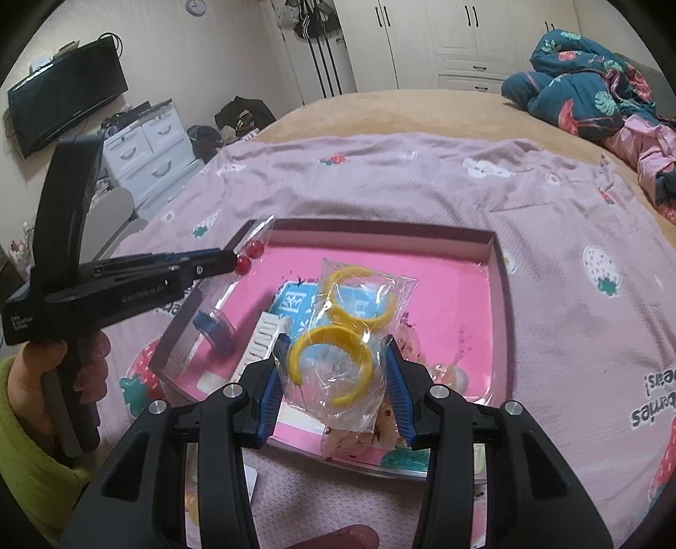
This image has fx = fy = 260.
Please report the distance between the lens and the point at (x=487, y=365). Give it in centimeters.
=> 18
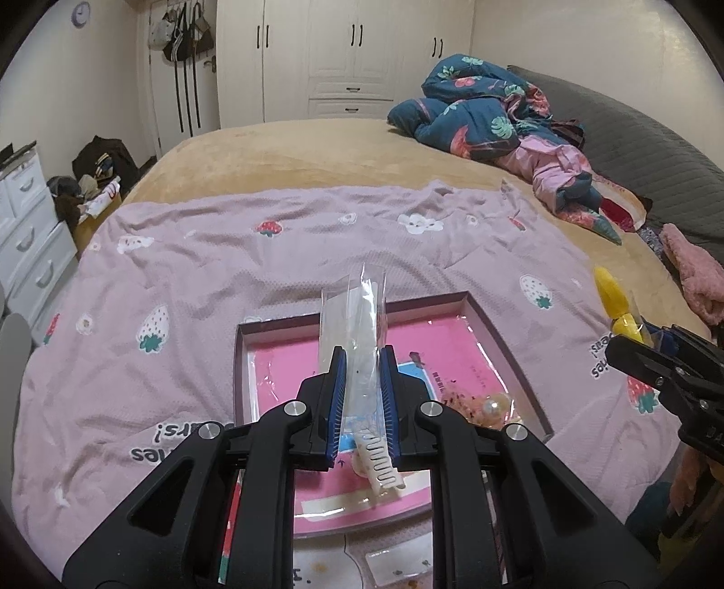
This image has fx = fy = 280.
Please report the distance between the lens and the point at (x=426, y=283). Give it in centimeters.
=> 41
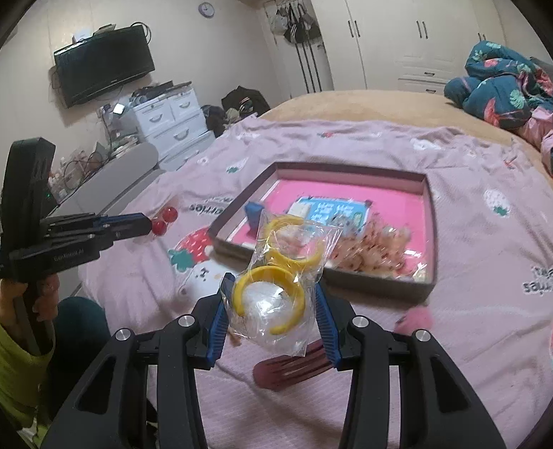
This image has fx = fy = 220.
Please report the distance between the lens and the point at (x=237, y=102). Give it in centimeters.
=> 205
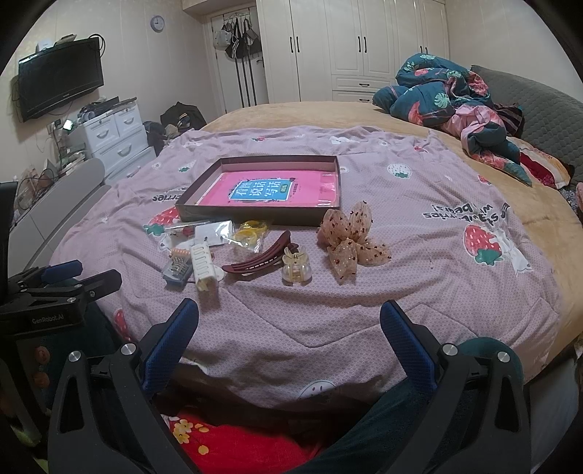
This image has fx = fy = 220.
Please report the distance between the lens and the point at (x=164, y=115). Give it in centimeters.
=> 188
